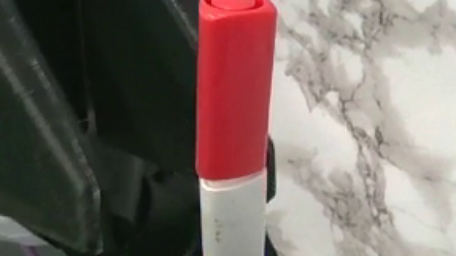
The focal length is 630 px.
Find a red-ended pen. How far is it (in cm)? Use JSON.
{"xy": [235, 18], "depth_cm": 9.2}
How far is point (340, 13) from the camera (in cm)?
47.6
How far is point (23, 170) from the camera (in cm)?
11.7
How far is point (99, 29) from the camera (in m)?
0.16
